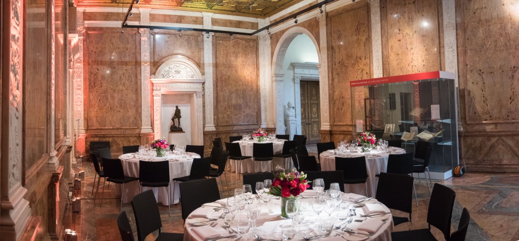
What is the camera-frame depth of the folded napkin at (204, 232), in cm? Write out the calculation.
Edge pixels: (191, 229), (221, 235)
Physical span parallel to the image plane ≈ 18.9 cm
Span in pixels = sqrt((221 - 191)^2 + (235 - 229)^2) = 31 px
Focal length ≈ 360 px
Depth = focal length * physical span / span in pixels = 360 * 18.9 / 31 = 219.5 cm
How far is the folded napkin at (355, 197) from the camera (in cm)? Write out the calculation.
Edge pixels: (341, 195), (365, 198)
Physical span parallel to the image plane ≈ 20.5 cm
Span in pixels = sqrt((365 - 341)^2 + (198 - 195)^2) = 24 px
Depth = focal length * physical span / span in pixels = 360 * 20.5 / 24 = 307.5 cm
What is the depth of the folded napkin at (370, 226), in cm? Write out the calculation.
Edge pixels: (358, 225), (382, 225)
Physical span parallel to the image plane ≈ 15.0 cm
Span in pixels = 382 - 358 = 24 px
Depth = focal length * physical span / span in pixels = 360 * 15.0 / 24 = 225.0 cm
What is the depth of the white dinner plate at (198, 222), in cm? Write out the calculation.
Edge pixels: (187, 221), (210, 221)
Physical span parallel to the image plane ≈ 15.7 cm
Span in pixels = 210 - 187 = 23 px
Depth = focal length * physical span / span in pixels = 360 * 15.7 / 23 = 245.7 cm
